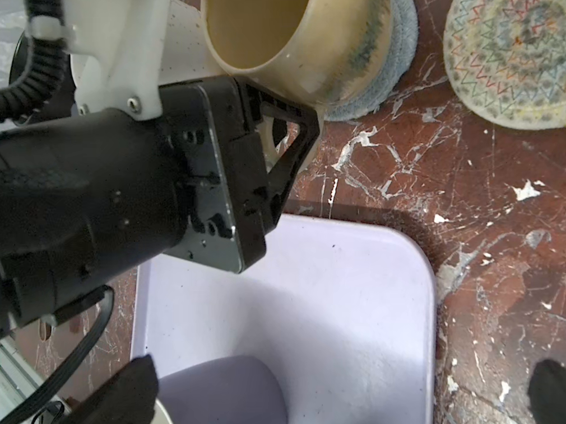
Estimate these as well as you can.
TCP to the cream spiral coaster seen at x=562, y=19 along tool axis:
14.1 cm.
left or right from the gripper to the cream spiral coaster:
Right.
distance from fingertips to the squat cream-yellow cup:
14.0 cm.
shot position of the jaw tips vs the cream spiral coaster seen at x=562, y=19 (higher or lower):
Lower.
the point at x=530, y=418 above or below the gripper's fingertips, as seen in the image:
Below.
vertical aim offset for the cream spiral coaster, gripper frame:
6.0 cm up.
